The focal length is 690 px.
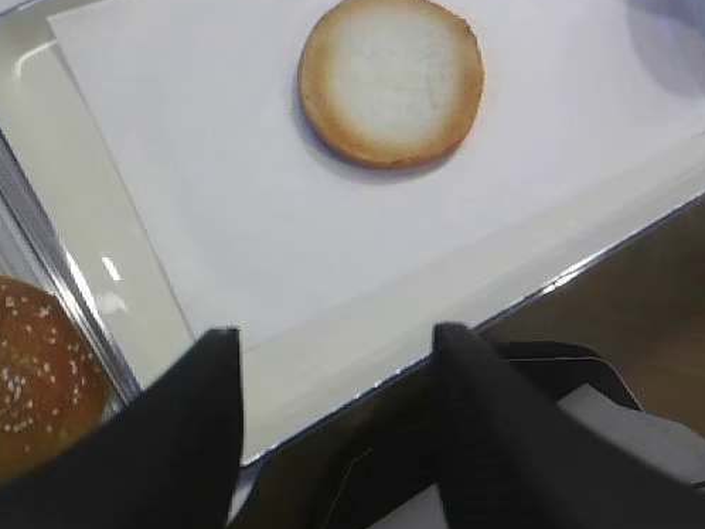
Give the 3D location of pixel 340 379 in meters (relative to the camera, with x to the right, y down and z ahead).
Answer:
(-0.006, 0.057, 0.344)

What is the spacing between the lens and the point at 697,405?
116.1cm

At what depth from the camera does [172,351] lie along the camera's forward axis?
0.343 meters

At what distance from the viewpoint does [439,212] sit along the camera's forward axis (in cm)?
36.4

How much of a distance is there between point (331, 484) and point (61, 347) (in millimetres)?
842

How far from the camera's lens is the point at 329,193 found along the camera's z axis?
0.361 meters

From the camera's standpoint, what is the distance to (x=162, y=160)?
35.6 cm

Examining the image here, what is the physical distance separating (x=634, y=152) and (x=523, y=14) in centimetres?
9.6

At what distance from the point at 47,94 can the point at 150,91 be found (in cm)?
5.3

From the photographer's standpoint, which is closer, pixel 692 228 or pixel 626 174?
pixel 626 174

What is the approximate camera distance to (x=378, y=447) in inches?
42.94

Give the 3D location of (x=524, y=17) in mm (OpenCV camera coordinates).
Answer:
(94, -136, 383)

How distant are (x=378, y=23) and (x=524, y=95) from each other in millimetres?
88

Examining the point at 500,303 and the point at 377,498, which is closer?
the point at 500,303

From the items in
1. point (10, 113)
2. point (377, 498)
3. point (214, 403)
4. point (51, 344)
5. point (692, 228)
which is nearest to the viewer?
point (214, 403)

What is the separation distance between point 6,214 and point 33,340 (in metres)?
0.088

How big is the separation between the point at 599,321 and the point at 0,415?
104.8 cm

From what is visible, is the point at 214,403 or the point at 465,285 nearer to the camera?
the point at 214,403

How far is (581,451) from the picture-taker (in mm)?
79

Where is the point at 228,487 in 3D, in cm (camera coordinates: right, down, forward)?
(-1.9, 3.5, 11.0)

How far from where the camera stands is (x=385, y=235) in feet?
1.182

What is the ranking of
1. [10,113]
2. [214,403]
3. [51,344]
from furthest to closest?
[10,113] > [51,344] > [214,403]

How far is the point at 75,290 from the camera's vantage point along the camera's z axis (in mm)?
327
